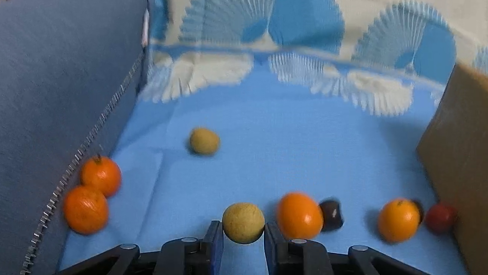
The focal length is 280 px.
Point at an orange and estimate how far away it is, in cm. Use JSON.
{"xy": [300, 218], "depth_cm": 20.4}
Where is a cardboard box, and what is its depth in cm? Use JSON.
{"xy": [486, 147], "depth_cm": 20.0}
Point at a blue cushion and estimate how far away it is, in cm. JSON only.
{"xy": [40, 63], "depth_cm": 15.2}
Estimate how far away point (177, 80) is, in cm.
40.6
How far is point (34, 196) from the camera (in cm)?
14.8
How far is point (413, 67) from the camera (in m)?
0.479
